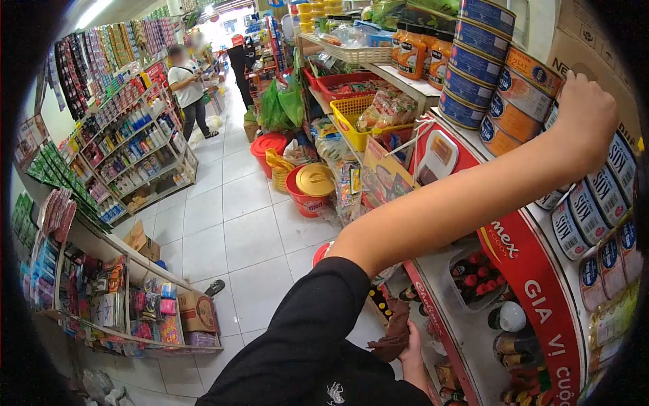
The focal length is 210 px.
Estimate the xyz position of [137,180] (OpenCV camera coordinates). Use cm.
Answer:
(-225.0, -27.2, 161.4)

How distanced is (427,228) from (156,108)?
2342 mm

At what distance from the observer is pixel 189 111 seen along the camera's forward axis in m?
2.064

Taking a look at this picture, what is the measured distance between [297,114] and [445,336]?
1.456m

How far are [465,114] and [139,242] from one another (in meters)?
2.044

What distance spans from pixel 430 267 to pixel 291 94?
123.8 cm

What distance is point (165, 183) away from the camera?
185.6 cm

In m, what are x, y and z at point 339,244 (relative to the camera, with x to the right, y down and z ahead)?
(0.007, 0.039, 0.199)

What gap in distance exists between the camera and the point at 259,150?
169.1 centimetres

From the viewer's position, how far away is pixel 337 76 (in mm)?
1058

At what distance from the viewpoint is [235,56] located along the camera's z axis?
6.213ft

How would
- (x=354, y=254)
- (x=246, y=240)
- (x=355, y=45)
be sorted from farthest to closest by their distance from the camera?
(x=246, y=240)
(x=355, y=45)
(x=354, y=254)

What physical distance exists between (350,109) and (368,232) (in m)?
0.840

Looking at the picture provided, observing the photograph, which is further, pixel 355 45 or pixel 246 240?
pixel 246 240

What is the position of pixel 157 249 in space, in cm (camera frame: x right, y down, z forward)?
(-173.1, 44.8, 150.6)

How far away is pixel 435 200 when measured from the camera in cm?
13.8

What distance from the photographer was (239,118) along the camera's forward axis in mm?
2856

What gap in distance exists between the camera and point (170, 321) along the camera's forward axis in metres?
0.783

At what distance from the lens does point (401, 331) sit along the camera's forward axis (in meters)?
0.403

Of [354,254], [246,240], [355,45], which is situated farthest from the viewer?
[246,240]

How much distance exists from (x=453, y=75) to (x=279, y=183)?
1.664m
